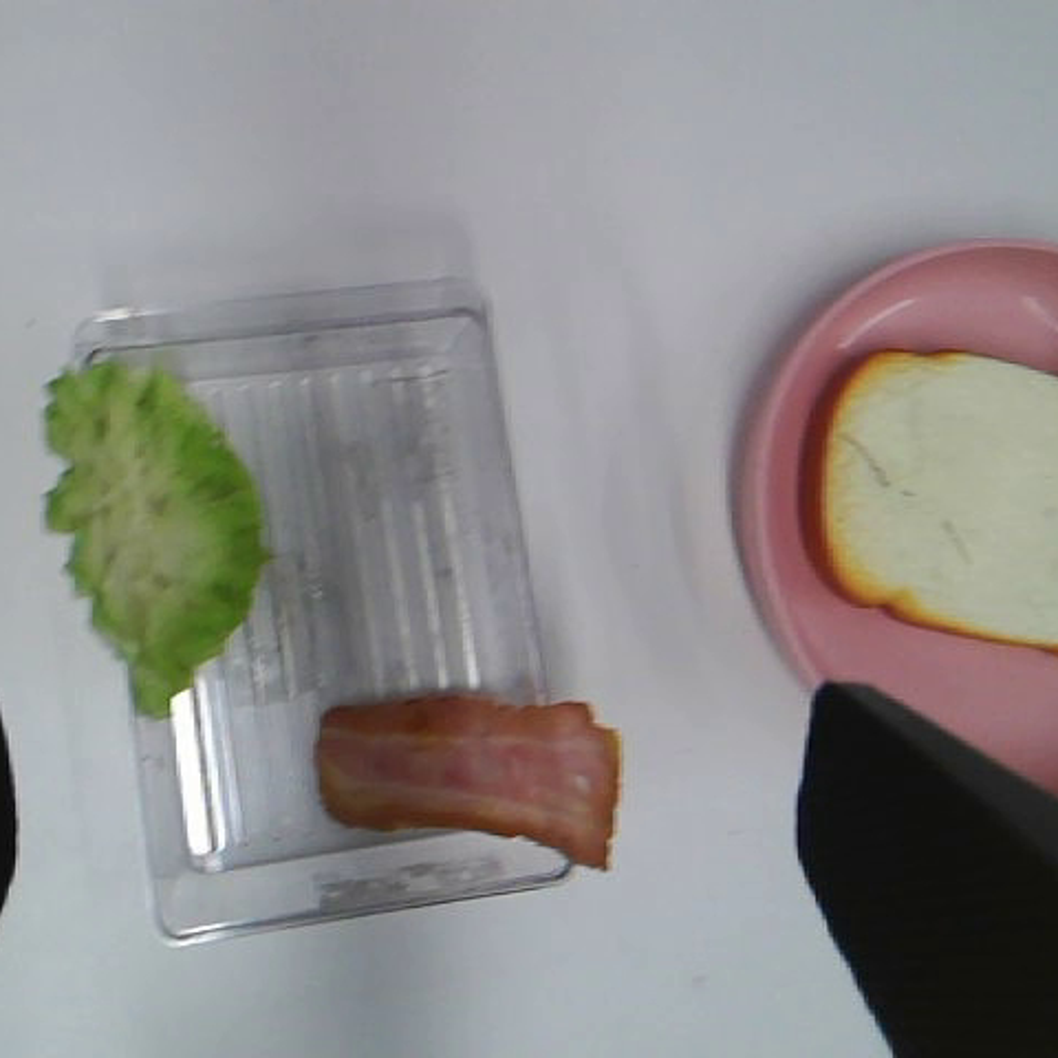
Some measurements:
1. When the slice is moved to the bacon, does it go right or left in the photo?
left
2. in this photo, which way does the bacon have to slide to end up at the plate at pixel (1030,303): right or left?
right
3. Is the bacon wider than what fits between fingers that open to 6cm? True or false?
false
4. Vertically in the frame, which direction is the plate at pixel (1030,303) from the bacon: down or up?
up
